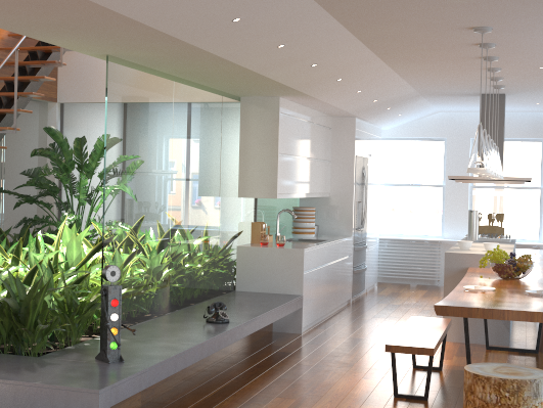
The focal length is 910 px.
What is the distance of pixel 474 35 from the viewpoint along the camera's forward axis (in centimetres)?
656

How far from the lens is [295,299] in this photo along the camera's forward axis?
839 centimetres

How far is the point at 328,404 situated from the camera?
19.5 feet

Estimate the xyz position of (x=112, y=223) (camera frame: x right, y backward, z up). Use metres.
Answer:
(-1.09, -6.17, -0.13)

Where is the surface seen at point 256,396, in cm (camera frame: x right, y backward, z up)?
(-10, -610, -129)

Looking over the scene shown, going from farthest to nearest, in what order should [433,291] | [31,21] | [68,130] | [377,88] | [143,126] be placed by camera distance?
1. [433,291]
2. [68,130]
3. [377,88]
4. [143,126]
5. [31,21]

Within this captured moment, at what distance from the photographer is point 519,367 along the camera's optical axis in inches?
211

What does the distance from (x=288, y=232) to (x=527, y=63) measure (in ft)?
12.5

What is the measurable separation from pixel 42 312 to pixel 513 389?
2.78 m

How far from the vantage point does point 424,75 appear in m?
8.94

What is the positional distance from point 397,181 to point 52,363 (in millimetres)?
9186

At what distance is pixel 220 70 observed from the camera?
675cm

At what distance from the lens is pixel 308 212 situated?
10436mm

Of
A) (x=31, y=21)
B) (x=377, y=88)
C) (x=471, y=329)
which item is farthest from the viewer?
(x=377, y=88)

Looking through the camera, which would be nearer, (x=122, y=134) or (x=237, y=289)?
(x=122, y=134)

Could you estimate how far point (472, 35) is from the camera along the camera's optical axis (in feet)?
21.5

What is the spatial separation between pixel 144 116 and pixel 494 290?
282 cm

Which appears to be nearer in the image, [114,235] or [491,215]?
[114,235]

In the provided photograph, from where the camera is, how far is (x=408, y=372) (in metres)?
7.06

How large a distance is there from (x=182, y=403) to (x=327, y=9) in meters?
2.67

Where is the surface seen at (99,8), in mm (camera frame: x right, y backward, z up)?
(-844, -4404, 959)

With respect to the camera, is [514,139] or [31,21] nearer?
[31,21]

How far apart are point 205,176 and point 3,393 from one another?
359 centimetres
